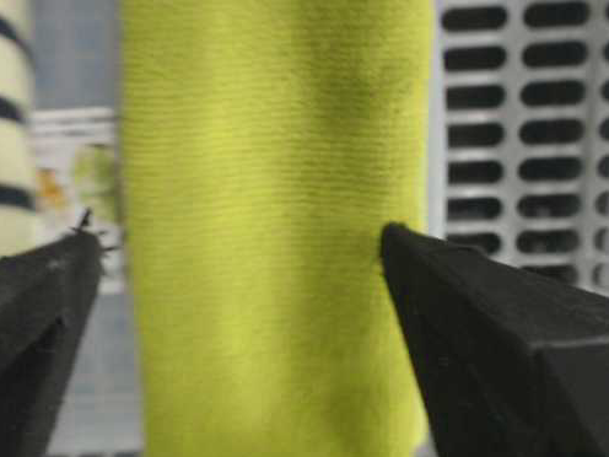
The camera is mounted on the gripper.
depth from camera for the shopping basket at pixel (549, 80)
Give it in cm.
about 29.6 centimeters
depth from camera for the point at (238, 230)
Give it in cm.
about 19.0 centimeters
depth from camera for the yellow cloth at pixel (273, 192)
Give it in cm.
about 19.0 centimeters
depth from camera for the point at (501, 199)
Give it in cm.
about 30.1 centimeters
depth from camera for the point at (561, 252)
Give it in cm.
about 31.0 centimeters
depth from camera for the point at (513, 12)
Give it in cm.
about 27.7 centimeters
